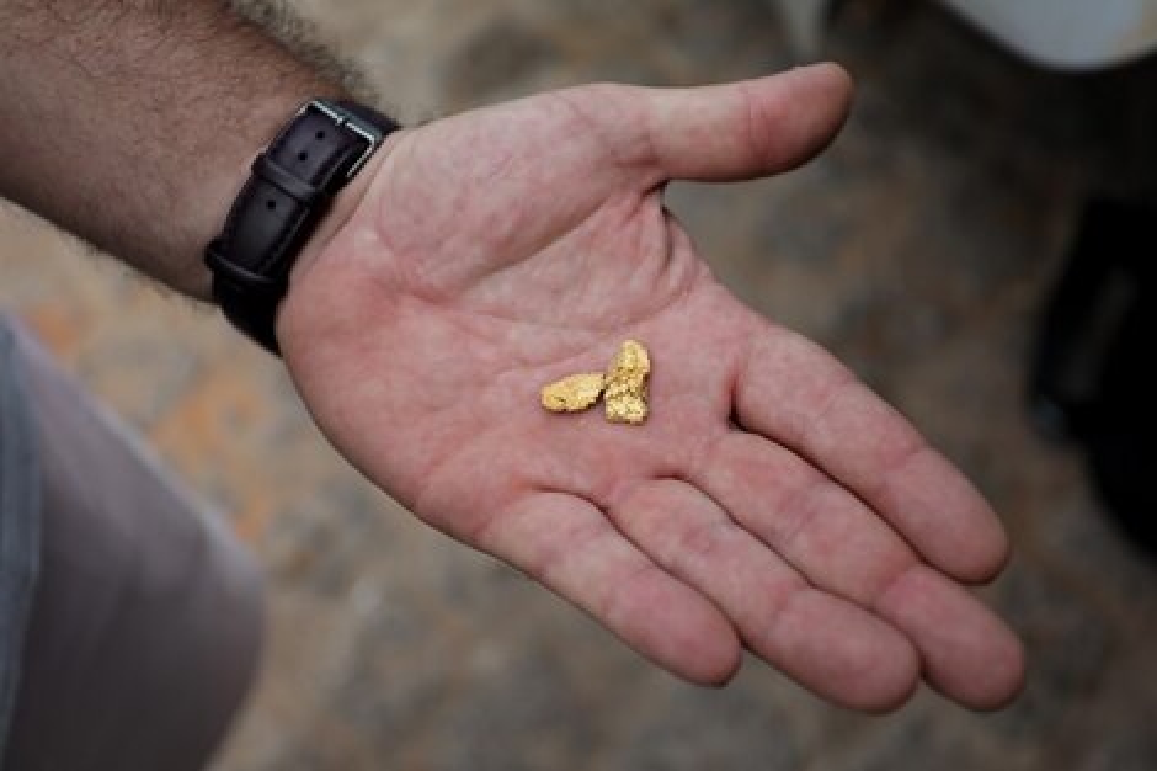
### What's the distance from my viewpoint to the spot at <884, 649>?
about 48.6cm

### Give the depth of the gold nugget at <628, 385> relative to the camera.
about 53.3cm

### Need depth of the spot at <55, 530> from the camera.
about 56.1cm

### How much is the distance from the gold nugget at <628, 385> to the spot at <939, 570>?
about 8.4cm

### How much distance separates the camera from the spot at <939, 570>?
about 50.2cm

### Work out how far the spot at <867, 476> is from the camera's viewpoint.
about 50.8cm

